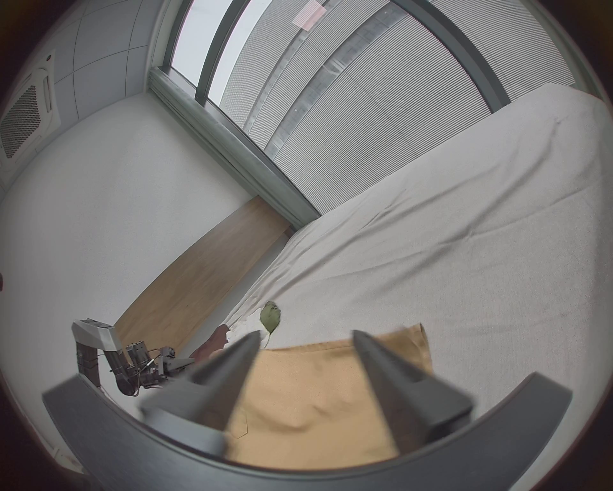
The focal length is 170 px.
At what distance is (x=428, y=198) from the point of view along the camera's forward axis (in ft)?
1.119

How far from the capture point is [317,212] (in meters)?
1.308

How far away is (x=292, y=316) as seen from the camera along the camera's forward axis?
415 mm

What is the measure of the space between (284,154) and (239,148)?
13.84 inches

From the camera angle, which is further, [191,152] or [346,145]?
[191,152]

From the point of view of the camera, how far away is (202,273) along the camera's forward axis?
930mm

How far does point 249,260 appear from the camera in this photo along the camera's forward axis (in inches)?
44.41

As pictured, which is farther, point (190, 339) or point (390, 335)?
point (190, 339)

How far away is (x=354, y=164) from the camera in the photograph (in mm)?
942

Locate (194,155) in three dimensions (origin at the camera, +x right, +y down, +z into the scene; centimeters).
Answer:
(-96.7, -78.6, 116.1)

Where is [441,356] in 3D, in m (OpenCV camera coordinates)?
(0.140, 0.113, 0.121)

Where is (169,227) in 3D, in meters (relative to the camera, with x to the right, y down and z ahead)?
(-0.928, -0.131, 0.930)

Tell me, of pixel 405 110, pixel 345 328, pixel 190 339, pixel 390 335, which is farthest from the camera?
pixel 190 339

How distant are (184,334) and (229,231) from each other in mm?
731

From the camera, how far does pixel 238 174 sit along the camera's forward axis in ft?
4.131

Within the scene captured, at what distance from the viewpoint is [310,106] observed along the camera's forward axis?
83.3 cm

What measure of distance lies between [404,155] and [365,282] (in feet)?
2.731

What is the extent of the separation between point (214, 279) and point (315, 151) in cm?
105.6

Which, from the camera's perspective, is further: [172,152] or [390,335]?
[172,152]

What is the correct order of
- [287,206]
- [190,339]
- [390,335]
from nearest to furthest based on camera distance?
[390,335] < [190,339] < [287,206]

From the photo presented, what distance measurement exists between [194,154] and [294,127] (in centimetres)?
91.1

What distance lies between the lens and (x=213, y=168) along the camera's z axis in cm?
123.9

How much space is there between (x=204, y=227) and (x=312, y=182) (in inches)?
33.61
